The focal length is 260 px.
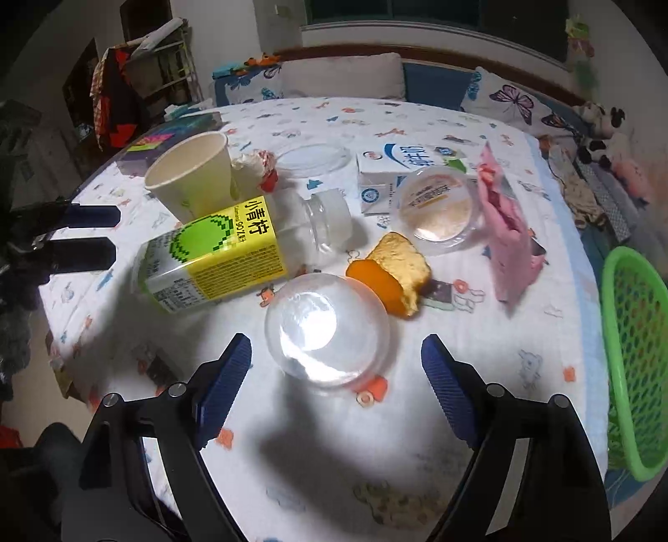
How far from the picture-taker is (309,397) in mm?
129

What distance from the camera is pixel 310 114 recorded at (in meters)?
0.426

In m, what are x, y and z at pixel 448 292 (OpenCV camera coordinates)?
(0.076, 0.016, 0.164)

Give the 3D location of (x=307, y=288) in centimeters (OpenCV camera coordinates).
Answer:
(-1.4, 0.9, 12.6)

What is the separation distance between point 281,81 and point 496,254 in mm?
1367

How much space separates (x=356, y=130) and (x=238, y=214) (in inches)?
10.80

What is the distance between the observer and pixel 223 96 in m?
1.245

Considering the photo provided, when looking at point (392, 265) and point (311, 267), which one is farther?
point (311, 267)

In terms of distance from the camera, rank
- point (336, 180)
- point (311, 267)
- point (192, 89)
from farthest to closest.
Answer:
point (192, 89)
point (336, 180)
point (311, 267)

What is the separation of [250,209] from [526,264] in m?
0.181

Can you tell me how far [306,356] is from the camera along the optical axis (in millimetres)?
118

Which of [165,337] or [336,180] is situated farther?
[336,180]

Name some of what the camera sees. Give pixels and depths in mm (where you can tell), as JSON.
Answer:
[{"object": "paper cup", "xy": [192, 175], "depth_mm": 145}, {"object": "green basket", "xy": [635, 359]}, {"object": "worktop", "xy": [418, 417], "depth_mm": 116}, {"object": "milk carton", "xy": [401, 167], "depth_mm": 187}, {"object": "juice bottle", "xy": [226, 254], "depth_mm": 145}, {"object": "small pudding cup", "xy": [439, 213], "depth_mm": 179}]

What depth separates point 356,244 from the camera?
0.650ft

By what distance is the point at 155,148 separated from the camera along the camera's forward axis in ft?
1.132

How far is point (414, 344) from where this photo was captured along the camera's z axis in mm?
144

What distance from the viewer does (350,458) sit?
0.106 m

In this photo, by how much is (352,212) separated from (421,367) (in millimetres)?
143
